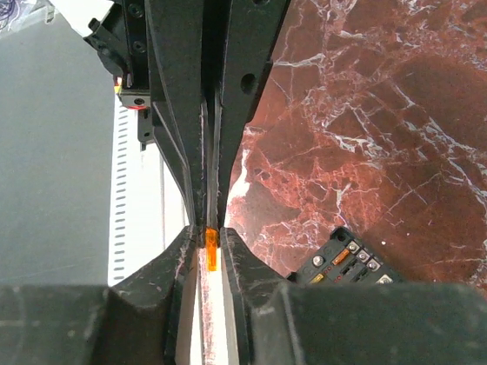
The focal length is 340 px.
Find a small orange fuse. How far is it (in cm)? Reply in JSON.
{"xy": [211, 235], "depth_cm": 16.0}
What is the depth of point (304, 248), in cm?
37.3
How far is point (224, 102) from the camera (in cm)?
14.4
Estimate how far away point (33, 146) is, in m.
0.592
